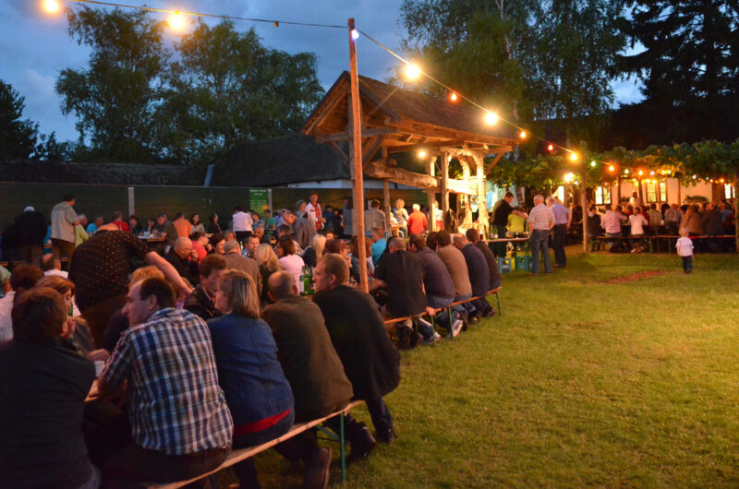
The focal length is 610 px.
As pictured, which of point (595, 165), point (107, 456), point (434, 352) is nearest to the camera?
point (107, 456)

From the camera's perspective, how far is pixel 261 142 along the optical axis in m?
31.2

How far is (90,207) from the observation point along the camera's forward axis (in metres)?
16.5

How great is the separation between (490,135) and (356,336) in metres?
10.6

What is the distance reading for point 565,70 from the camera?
80.8 feet

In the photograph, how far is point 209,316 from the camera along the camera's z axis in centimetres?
455

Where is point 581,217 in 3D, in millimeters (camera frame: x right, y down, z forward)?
(7282, -936, 20875)

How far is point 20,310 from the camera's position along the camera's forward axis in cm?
251

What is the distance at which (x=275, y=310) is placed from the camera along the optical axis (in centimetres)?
366

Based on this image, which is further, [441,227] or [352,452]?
[441,227]

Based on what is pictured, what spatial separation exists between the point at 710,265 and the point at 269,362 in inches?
528

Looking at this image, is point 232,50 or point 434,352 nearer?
point 434,352

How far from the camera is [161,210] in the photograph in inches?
711

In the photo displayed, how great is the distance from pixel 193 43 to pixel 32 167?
624 inches

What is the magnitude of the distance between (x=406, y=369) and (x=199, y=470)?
3521 mm

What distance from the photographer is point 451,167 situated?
24188 mm

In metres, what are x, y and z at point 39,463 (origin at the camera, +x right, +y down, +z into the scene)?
(-1.32, 0.87, 2.42)

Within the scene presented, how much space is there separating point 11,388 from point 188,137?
34.0 metres

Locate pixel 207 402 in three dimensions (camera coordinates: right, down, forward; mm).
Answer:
(-770, 753, 2887)

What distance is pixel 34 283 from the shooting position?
4.43m

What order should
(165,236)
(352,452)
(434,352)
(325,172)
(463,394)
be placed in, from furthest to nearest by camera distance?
(325,172) → (165,236) → (434,352) → (463,394) → (352,452)

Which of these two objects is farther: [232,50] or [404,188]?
[232,50]

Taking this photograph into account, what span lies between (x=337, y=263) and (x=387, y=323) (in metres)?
2.56
